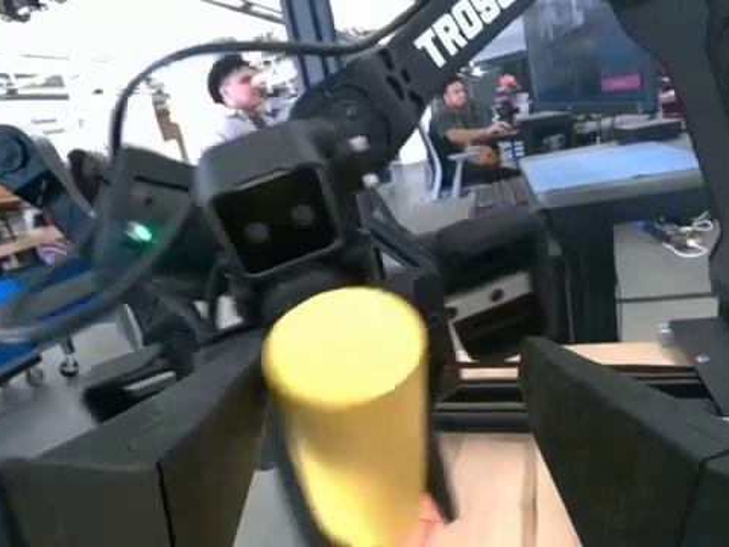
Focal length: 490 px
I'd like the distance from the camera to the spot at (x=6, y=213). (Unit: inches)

roughly 96.4 in

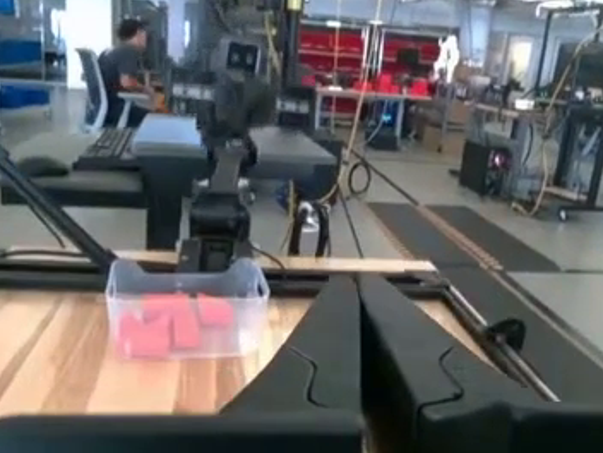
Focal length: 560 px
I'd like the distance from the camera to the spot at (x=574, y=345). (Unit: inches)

roughly 103.1 in

